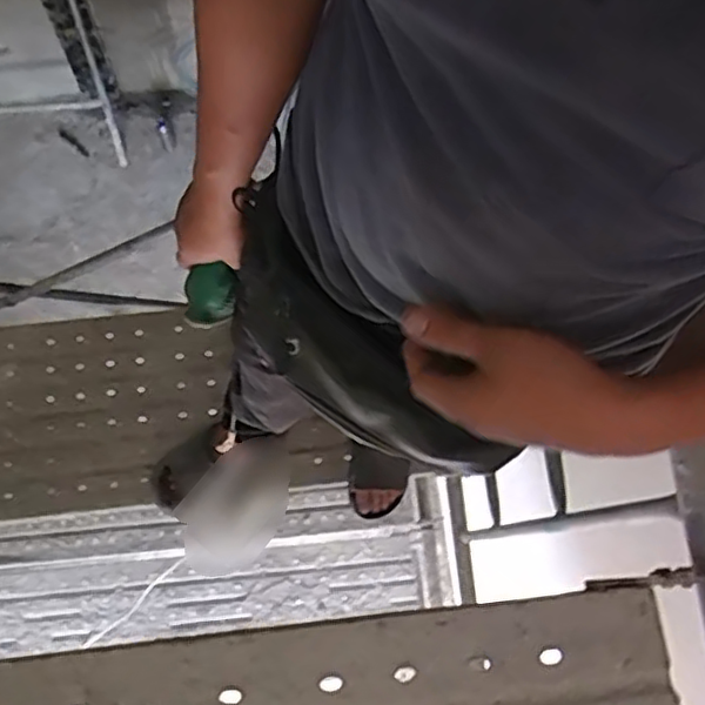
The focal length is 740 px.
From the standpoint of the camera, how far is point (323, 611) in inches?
84.38

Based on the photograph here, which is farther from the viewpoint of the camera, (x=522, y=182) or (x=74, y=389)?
(x=74, y=389)

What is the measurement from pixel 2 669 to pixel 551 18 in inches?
23.94

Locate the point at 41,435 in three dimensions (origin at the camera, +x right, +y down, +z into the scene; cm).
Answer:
(-60.2, 16.0, 142.8)

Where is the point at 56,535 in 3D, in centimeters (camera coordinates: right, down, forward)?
(-84.9, 52.5, 211.9)

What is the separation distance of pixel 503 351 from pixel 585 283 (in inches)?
2.46

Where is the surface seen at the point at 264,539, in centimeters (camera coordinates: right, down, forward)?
(-26.0, 55.6, 218.7)

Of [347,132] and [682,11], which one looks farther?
[347,132]

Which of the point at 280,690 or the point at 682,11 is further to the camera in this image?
the point at 280,690

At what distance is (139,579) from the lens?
2126 mm

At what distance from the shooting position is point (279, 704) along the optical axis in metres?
0.581

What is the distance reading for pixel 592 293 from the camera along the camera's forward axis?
43.2 cm

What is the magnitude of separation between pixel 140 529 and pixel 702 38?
6.962 ft

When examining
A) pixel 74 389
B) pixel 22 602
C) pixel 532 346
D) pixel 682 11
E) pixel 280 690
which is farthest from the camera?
pixel 22 602

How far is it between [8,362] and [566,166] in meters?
1.374

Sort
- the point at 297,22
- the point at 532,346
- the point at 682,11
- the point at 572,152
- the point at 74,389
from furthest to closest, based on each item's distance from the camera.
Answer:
the point at 74,389
the point at 297,22
the point at 532,346
the point at 572,152
the point at 682,11

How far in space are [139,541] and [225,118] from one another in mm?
1796

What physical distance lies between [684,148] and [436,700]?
46.7 cm

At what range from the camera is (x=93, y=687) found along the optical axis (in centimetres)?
58.1

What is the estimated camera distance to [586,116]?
0.306m

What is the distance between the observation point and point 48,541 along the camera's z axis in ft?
6.960

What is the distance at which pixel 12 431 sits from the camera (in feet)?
4.685

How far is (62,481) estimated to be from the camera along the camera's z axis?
141.1 centimetres
